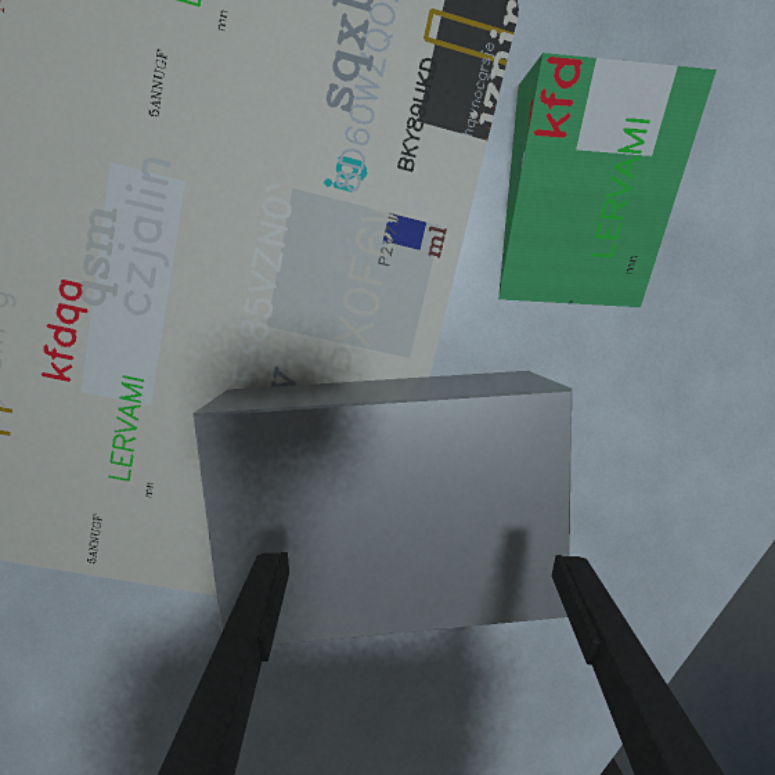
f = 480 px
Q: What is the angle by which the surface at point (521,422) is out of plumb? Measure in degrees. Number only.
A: 90
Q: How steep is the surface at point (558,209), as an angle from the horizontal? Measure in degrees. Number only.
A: 17
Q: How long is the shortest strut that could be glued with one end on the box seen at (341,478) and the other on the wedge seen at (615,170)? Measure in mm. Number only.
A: 28
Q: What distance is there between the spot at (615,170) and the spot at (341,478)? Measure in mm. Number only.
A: 146
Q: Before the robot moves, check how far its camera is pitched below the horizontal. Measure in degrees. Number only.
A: 79
